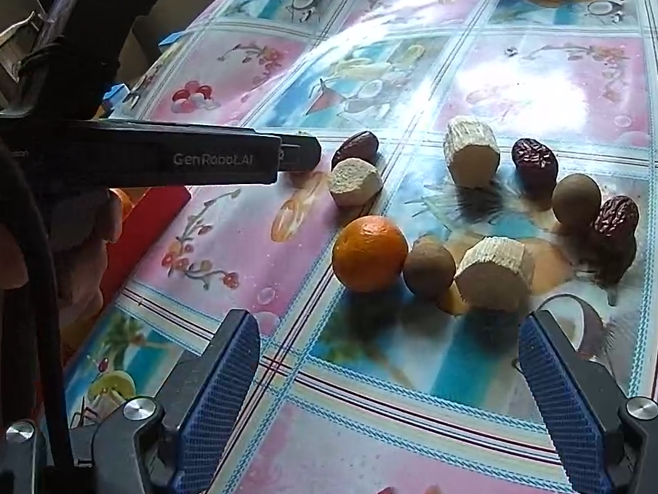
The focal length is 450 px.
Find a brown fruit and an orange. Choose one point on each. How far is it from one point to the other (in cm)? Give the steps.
Brown fruit: at (578, 193), depth: about 17.5 cm
Orange: at (371, 249), depth: about 17.9 cm
Difference in the image plane: about 8.9 cm
Depth difference = 17.9 - 17.5 = 0.4 cm
Distance = sqrt(difference in the image plane^2 + depth difference^2) = sqrt(8.9^2 + 0.4^2) = 8.9 cm
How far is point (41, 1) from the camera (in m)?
1.358
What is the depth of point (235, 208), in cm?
27.0
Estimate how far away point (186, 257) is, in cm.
25.2
